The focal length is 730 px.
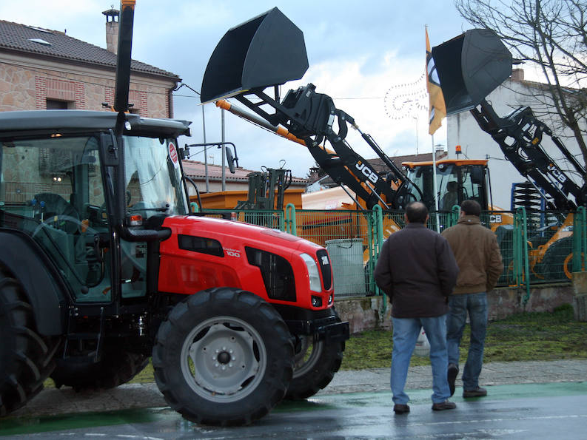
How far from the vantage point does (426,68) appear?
14923 millimetres

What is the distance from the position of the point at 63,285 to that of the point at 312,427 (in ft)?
8.18

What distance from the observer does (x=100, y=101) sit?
31.5m

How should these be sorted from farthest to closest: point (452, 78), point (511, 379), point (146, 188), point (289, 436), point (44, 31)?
point (44, 31)
point (452, 78)
point (511, 379)
point (146, 188)
point (289, 436)

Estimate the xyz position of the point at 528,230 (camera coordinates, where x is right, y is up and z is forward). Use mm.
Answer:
(4980, -220, 15664)

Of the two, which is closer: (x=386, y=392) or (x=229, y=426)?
(x=229, y=426)

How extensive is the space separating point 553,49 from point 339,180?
5.42 m

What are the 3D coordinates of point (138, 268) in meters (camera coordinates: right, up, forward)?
(-1.38, -0.43, 6.52)

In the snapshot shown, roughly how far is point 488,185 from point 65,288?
13.8m

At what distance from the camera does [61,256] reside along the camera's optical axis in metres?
6.52

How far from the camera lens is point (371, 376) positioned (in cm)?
854

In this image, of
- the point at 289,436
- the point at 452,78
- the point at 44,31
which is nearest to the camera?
the point at 289,436

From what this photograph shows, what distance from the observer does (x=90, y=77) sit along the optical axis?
31521 mm

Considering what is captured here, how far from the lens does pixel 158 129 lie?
6758 mm

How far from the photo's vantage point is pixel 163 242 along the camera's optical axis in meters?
6.46

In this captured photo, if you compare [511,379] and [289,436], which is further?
[511,379]

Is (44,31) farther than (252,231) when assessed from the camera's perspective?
Yes

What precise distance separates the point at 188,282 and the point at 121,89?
5.73 feet

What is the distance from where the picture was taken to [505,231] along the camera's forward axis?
50.2 feet

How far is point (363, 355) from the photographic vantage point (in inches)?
404

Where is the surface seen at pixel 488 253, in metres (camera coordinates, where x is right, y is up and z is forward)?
(1.88, -0.32, 7.12)

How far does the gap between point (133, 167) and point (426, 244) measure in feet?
8.83

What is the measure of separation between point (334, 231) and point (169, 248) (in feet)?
21.9
